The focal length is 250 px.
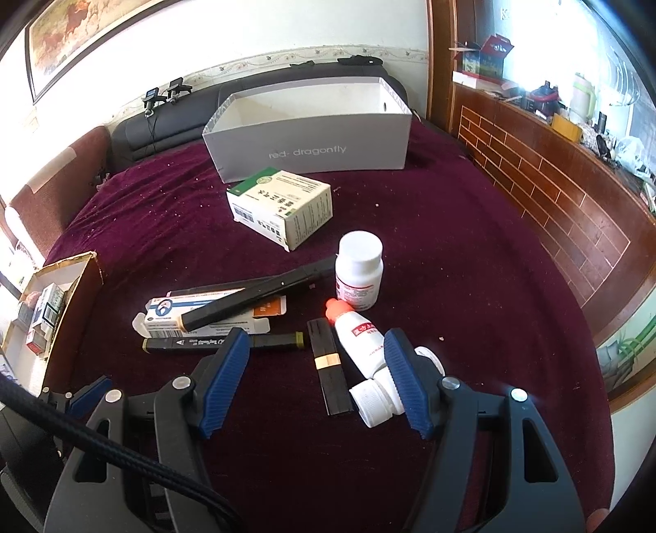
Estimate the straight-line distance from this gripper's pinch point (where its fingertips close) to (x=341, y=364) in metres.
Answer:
0.043

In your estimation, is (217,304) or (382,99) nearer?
(217,304)

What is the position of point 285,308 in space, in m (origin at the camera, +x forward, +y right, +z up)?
(0.198, -0.023, -0.032)

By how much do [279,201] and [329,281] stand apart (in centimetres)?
9.4

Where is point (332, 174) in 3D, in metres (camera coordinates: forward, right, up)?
(0.346, 0.025, 0.135)

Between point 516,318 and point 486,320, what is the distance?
0.036m

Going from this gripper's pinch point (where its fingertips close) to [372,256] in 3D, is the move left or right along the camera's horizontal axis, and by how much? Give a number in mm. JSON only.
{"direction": "right", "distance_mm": 36}

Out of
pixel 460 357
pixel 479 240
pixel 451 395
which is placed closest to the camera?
pixel 451 395

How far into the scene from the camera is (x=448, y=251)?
234 mm

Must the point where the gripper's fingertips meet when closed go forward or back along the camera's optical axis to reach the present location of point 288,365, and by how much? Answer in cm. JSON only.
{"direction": "forward", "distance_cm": 4.7}

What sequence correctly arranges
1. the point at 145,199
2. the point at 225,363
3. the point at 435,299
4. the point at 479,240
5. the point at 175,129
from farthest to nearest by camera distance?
the point at 175,129
the point at 145,199
the point at 479,240
the point at 435,299
the point at 225,363

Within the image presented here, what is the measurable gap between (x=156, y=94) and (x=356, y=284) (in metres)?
1.683

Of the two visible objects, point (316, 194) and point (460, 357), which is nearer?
point (460, 357)

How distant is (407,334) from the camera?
184mm

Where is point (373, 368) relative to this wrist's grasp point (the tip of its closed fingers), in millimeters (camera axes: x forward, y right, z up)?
(18, 36, -26)

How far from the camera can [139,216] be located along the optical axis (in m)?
0.348

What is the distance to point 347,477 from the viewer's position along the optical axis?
11.8 cm

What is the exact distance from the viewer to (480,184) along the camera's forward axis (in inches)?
12.03

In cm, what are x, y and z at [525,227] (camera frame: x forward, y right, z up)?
(24.3, 27.6, 5.4)

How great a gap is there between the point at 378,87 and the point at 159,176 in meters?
0.482

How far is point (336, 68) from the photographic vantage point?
106.9 centimetres

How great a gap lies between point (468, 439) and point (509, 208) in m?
0.347

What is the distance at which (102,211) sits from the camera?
392mm

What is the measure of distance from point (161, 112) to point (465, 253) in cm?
160.4

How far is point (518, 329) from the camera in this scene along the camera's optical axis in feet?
0.545

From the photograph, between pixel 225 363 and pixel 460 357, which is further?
pixel 460 357

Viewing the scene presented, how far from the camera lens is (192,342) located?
0.585 ft
